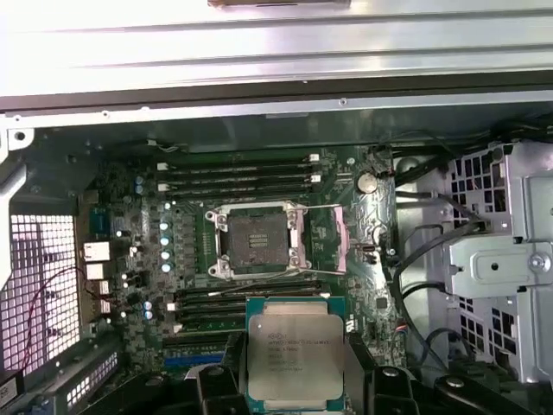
### which is nearer, the cpu located at (295, 350) or the spot at (354, 356)
1) the spot at (354, 356)
2) the cpu located at (295, 350)
1

### which is nearer, the spot at (470, 286) or the spot at (466, 390)
1) the spot at (466, 390)
2) the spot at (470, 286)
1

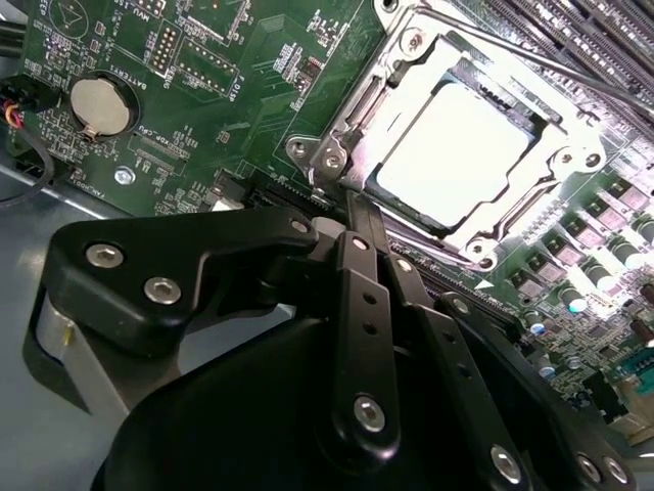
### which is nearer, the spot at (456, 363) or the motherboard located at (236, 61)
1) the spot at (456, 363)
2) the motherboard located at (236, 61)
1

### which is nearer, the spot at (31, 120) or the spot at (513, 24)
1) the spot at (513, 24)
2) the spot at (31, 120)
1

